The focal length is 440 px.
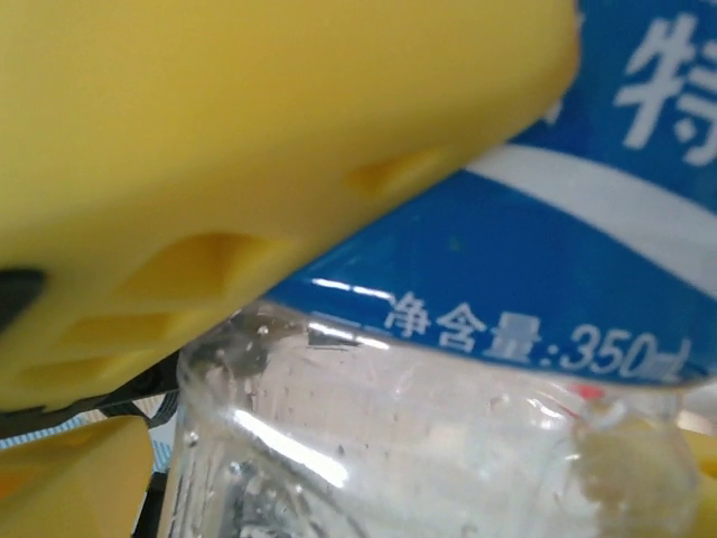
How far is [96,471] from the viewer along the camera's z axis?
0.246ft

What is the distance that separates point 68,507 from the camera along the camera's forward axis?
68 mm

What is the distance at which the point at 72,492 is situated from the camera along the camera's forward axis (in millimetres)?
69

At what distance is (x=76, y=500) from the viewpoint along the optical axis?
0.229 feet
